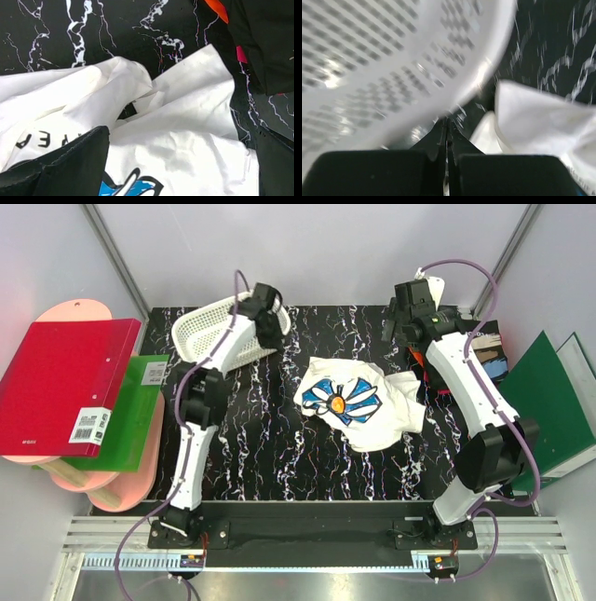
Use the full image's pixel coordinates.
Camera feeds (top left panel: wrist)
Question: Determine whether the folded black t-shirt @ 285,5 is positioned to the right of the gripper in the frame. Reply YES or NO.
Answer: YES

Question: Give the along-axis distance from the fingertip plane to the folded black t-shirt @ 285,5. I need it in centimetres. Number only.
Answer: 18

